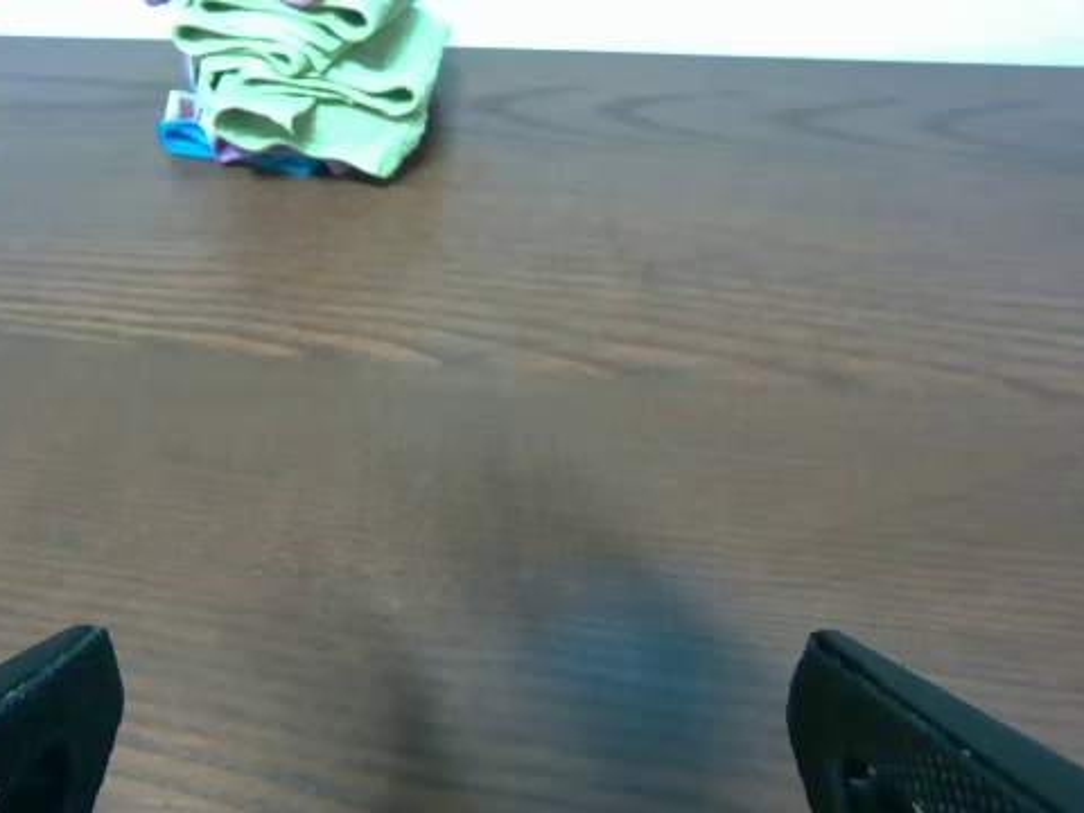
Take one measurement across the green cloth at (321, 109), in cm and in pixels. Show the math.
True span ≈ 12.0 cm
Edges: (216, 135), (431, 84)
Span in pixels = √((431 - 216)² + (135 - 84)²) = 221 px
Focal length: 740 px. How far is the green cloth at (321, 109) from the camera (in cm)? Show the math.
Distance from the camera = focal length · true span / span in pixels = 740 · 12.0 / 221 = 40.2 cm
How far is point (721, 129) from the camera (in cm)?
46.6
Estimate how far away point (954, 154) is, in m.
0.444
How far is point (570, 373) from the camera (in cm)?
31.6
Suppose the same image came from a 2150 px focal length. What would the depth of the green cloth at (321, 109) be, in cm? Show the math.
Distance from the camera = focal length · true span / span in pixels = 2150 · 12.0 / 221 = 116.7 cm
